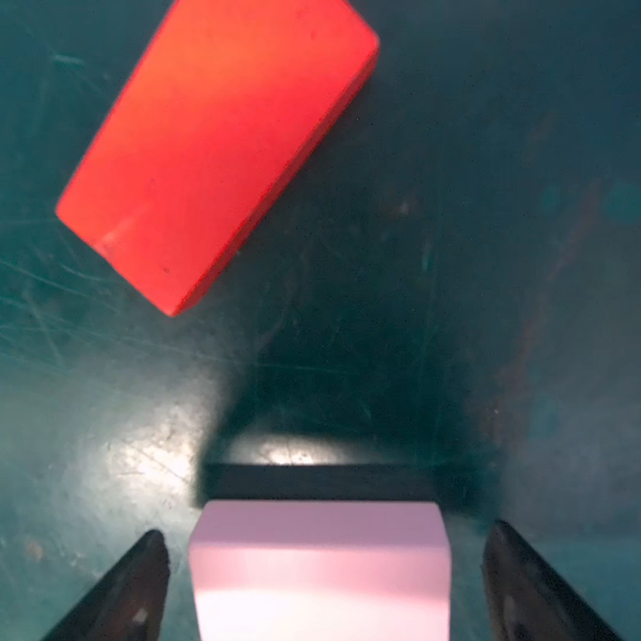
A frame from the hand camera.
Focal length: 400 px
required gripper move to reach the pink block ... left by 0.0 centimetres, then down by 0.1 centimetres, then back by 0.6 centimetres
